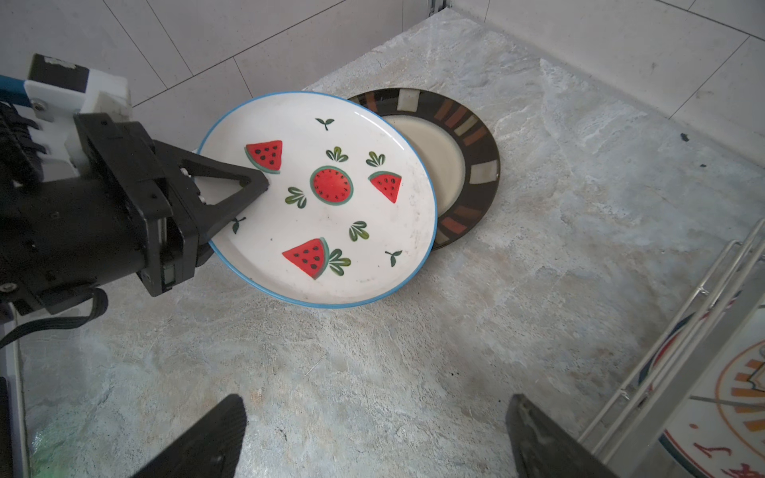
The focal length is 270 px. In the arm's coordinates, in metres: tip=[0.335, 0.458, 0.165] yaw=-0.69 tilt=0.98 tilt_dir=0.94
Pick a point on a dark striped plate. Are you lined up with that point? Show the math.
Dark striped plate: at (475, 165)
Where the gripper would land, going straight down: (381, 416)
Gap right in the picture ~ 0.109 m
Gap up in the picture ~ 0.220 m
Picture right, in the arm's axes = (cos(yaw), sin(yaw)) = (cos(-0.69), sin(-0.69)) = (0.771, -0.637)
Picture up, in the arm's axes = (-sin(yaw), cos(yaw)) = (0.637, 0.771)
Move = gap right * picture right + gap up * picture up = 0.109 * (0.771, -0.637) + 0.220 * (0.637, 0.771) = (0.224, 0.100) m
Goal = tip + move = (0.335, 0.458) + (0.224, 0.100) = (0.559, 0.558) m
Length of the move = sqrt(0.224**2 + 0.100**2) = 0.245 m
Lined up (within 0.02 m)? 0.245 >= 0.02, so no
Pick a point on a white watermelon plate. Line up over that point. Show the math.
White watermelon plate: at (322, 198)
Where the gripper would land, going straight down: (381, 416)
Gap right in the picture ~ -0.046 m
Gap up in the picture ~ 0.161 m
Picture right, in the arm's axes = (cos(yaw), sin(yaw)) = (cos(-0.69), sin(-0.69)) = (0.771, -0.637)
Picture up, in the arm's axes = (-sin(yaw), cos(yaw)) = (0.637, 0.771)
Move = gap right * picture right + gap up * picture up = -0.046 * (0.771, -0.637) + 0.161 * (0.637, 0.771) = (0.067, 0.153) m
Goal = tip + move = (0.335, 0.458) + (0.067, 0.153) = (0.402, 0.611) m
Length of the move = sqrt(0.067**2 + 0.153**2) = 0.167 m
Lined up before the move (within 0.02 m)? 0.167 >= 0.02, so no
